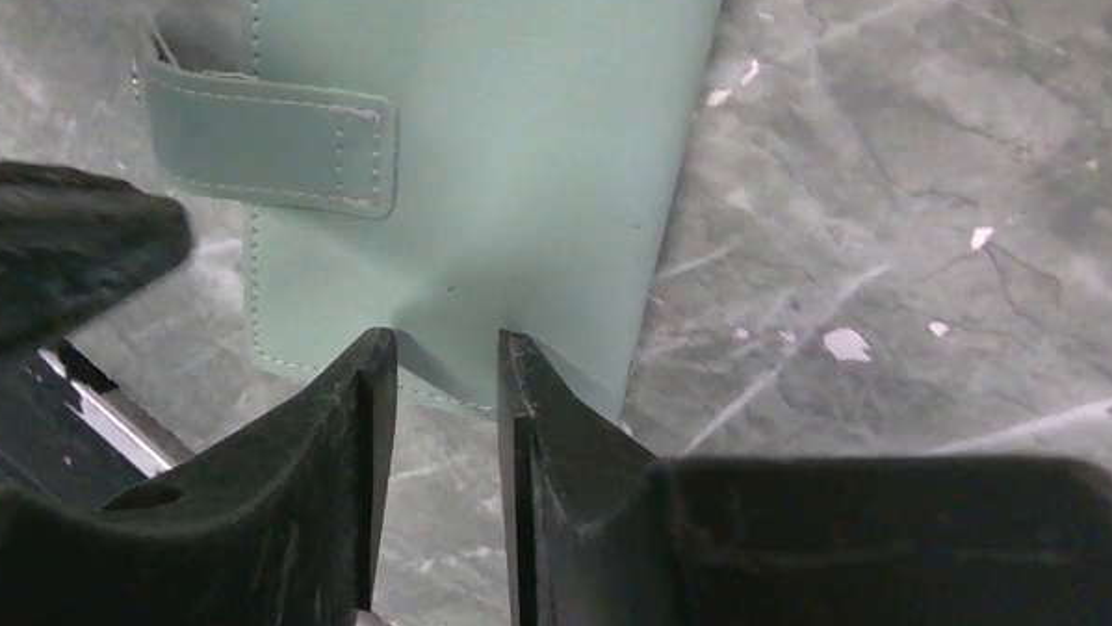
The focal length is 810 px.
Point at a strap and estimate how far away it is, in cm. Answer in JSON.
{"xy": [266, 136], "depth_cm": 14.3}
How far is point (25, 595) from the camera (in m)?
0.037
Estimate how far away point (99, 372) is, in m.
0.209
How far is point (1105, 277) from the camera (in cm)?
13.1
